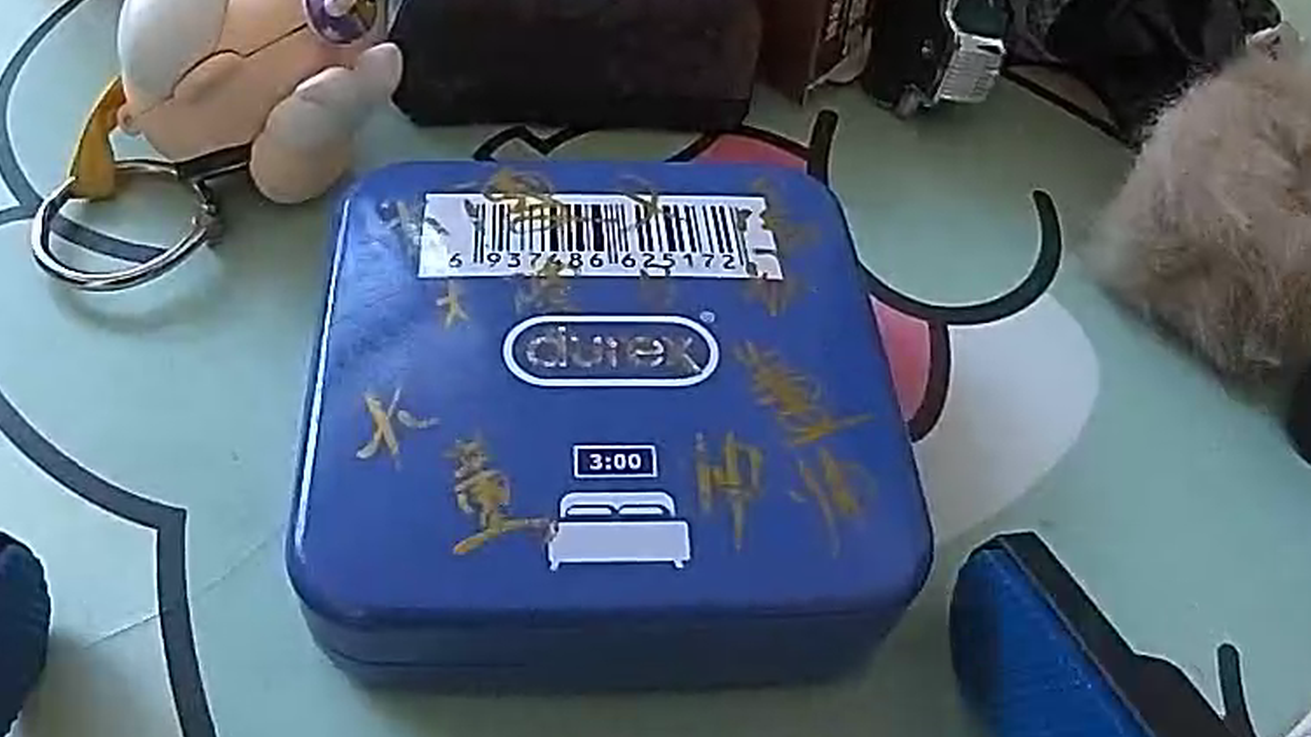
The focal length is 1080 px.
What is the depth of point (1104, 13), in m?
0.195
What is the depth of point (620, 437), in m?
0.118
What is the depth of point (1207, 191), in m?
0.152
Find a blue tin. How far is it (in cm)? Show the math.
Pixel: (606, 421)
Edge pixels: (299, 428), (903, 414)
Apparent size = √((903 − 299)² + (428 − 414)²) = 604 px
Real size ≈ 7.0 cm
Depth = focal length × real size ÷ apparent size = 1080 × 7.0 ÷ 604 = 12.5 cm
